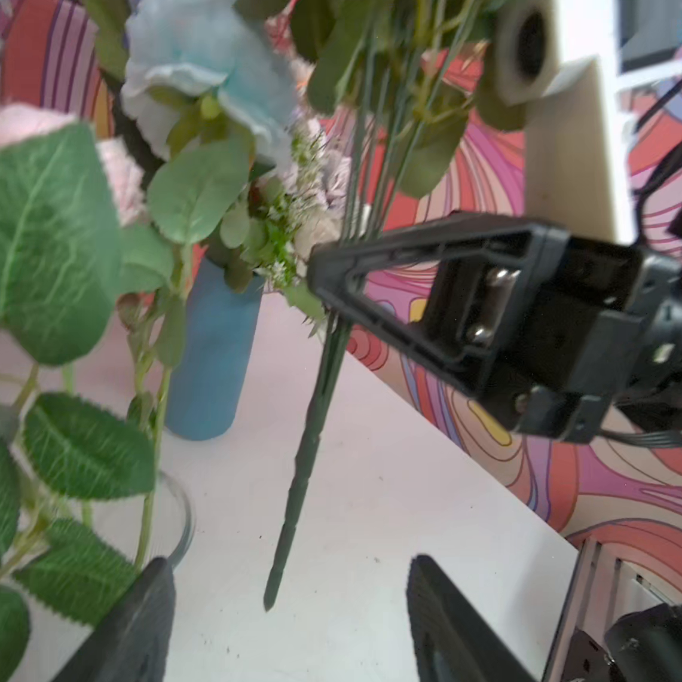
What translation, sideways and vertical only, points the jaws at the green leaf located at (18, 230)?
Move the gripper 5.2cm to the left and 7.3cm up.

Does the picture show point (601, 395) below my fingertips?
No.

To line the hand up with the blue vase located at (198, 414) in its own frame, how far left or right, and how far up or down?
In the gripper's frame, pointing the fingers straight at the blue vase located at (198, 414) calls for a shift of 10.6cm to the left and 18.8cm down.

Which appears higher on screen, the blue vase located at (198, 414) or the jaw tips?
In the image, the blue vase located at (198, 414) appears higher than the jaw tips.

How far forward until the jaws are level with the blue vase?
Looks like 33.6cm.

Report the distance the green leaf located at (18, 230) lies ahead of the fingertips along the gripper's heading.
Roughly 1.9cm ahead of the tips.

